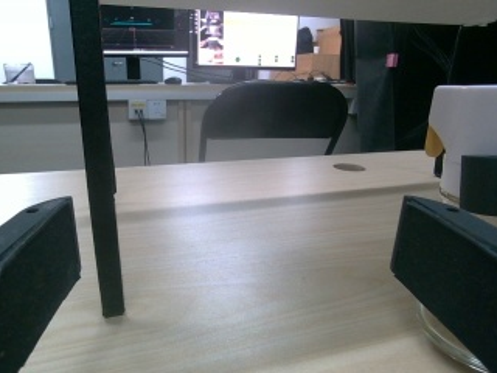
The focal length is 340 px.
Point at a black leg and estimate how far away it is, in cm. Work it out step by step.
Position in the image: (98, 156)
Opposite edges: (85, 159), (113, 156)
Size in the image = √((113 − 85)² + (159 − 156)²) = 28 px
Actual size ≈ 1.4 cm
Depth = focal length × actual size / size in the image = 340 × 1.4 / 28 = 17.0 cm
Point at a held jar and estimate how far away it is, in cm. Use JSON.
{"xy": [482, 125], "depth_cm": 13.7}
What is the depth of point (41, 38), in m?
3.931
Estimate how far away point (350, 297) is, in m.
0.218
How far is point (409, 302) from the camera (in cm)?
21.4
